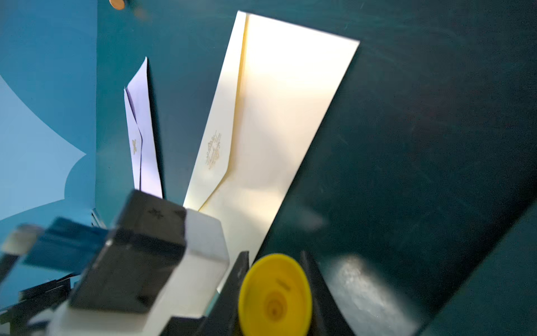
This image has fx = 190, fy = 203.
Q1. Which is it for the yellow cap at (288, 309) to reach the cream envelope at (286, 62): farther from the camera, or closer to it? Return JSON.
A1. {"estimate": "farther"}

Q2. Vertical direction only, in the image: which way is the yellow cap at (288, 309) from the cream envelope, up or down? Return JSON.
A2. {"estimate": "down"}

